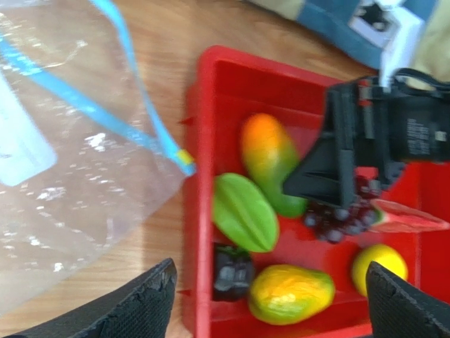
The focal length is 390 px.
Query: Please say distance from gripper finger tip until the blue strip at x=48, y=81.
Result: Roughly 311mm.
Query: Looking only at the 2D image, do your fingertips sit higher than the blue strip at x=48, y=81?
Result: No.
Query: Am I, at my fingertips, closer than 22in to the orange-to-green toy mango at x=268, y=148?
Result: yes
